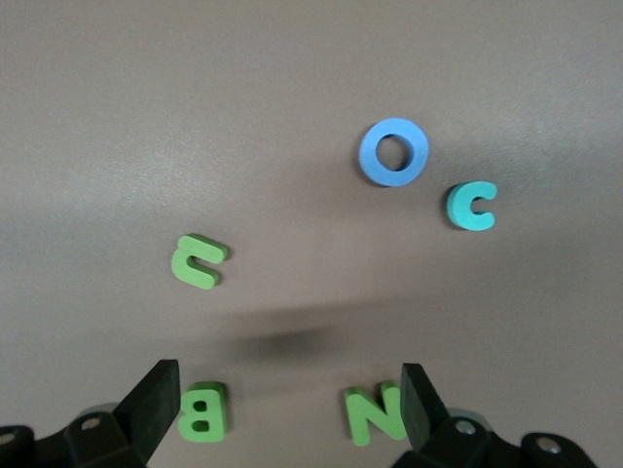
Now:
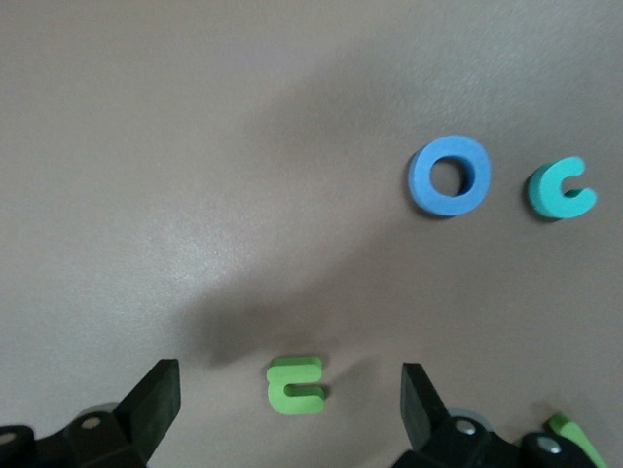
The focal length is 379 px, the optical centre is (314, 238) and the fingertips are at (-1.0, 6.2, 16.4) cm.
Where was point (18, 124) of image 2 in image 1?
out of view
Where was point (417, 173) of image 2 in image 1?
[367, 141]
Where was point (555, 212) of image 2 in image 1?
[461, 222]
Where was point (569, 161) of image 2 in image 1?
[485, 185]
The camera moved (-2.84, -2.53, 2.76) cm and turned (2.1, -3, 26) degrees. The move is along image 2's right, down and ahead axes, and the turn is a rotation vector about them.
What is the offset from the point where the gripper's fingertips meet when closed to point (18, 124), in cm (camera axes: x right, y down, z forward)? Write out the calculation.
Match in image 1: out of view, so can't triangulate
Depth by eye ~ 15.9 cm
Right of the camera ~ -12.6 cm
Down from the camera ~ -4.8 cm
Offset = (right, down, depth) - fingertips = (-12.6, -4.8, 15.9) - (-1.0, 6.2, 16.4) = (-11.6, -11.0, -0.5) cm
Between the fingers? no
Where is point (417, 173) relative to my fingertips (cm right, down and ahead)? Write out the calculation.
Match in image 1: (367, 141)
Lens distortion: small
Corrected for the turn = (367, 141) rotated by (-2.1, 3, -26) degrees = (341, 137)
Disparity in x = 341 - 417 = -76 px
Pixels from centre = 341 - 314 = 27 px
Depth = (focal length * move right - pixels from centre * move ahead) / disparity = (379 * (-2.84) - 27 * 2.76) / (-76) = (-1076.36 - 74.52) / (-76) = -1150.88 / (-76) = 15.1 cm
Right of the camera = (x - centre x) * depth / focal length = (417 - 314) * 15.1 / 379 = 4.1 cm
Down from the camera = (y - centre y) * depth / focal length = (173 - 238) * 15.1 / 379 = -2.6 cm
Offset = (right, down, depth) - fingertips = (4.1, -2.6, 15.1) - (-1.0, 6.2, 16.4) = (5.1, -8.8, -1.3) cm
Between the fingers? no
